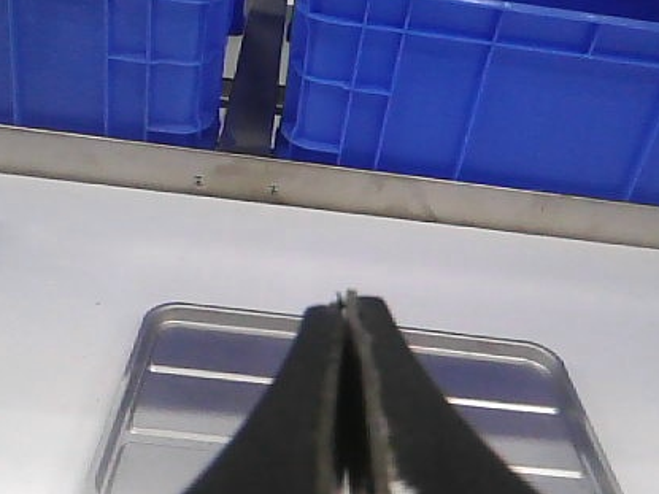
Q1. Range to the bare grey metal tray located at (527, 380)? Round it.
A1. 44 centimeters

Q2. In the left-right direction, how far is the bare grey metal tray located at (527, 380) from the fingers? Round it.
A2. Right 10 centimeters

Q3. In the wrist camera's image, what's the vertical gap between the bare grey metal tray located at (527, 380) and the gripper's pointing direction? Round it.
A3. Down 20 centimeters

